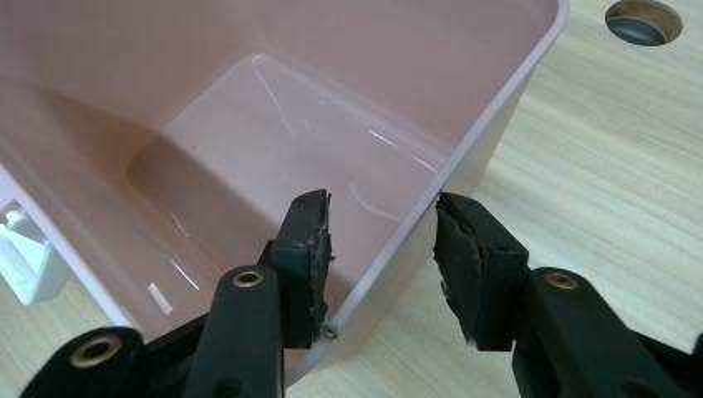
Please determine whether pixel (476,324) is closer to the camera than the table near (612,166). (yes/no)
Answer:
Yes
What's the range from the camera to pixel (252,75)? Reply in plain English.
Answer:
Somewhere near 27.4 cm.
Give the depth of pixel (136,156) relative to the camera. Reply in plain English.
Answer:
It's 25.2 cm away.
